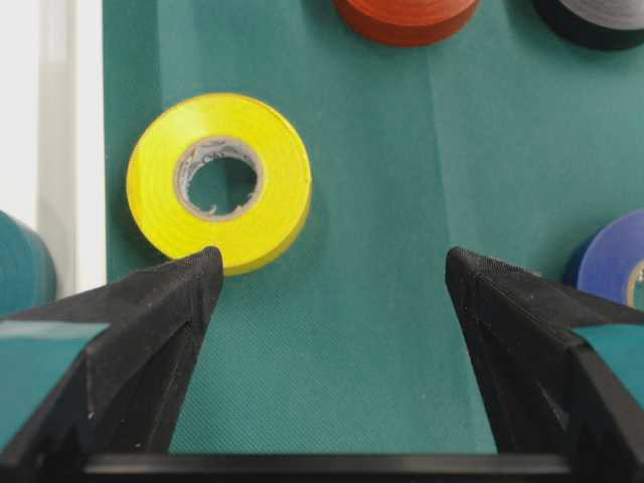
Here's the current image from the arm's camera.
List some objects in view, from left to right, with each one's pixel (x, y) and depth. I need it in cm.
1. blue tape roll: [27, 275], 24.1 cm
2. white tray: [52, 176], 27.2 cm
3. yellow tape roll: [196, 131], 26.0 cm
4. black tape roll: [566, 23], 28.1 cm
5. blue tape roll: [608, 266], 24.8 cm

